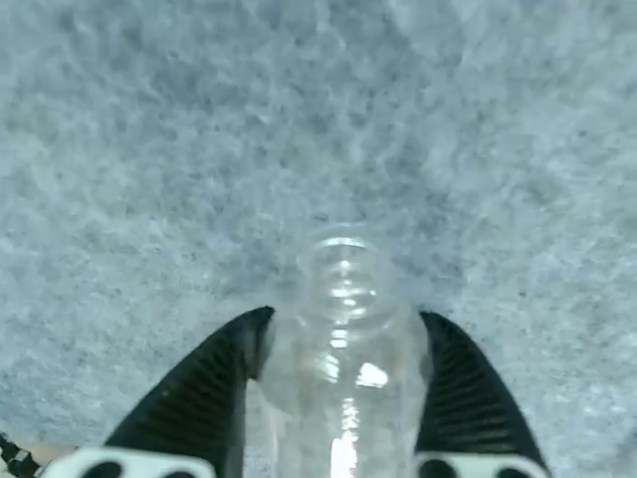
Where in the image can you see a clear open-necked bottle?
[343, 289]

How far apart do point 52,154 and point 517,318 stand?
12.6cm

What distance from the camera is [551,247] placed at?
105mm

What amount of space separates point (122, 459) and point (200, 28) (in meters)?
0.082

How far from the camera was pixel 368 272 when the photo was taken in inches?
4.42

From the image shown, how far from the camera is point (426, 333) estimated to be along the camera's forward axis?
11.3 cm

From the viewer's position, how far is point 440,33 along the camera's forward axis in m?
0.087

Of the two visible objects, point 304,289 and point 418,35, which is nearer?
point 418,35

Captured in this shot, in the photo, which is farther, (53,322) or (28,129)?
(53,322)

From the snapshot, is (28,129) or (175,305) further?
(175,305)

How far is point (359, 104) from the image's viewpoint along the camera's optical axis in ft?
0.314

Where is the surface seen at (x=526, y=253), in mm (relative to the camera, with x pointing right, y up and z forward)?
(46, -3, 107)

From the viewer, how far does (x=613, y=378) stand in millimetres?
121

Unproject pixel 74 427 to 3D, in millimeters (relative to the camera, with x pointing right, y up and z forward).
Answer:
(-102, -75, 179)

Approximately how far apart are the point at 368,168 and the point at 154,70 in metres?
0.052

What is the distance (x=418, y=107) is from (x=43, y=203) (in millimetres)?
103

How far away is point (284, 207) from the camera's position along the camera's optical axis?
0.365ft

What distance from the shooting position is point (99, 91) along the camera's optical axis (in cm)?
10.4
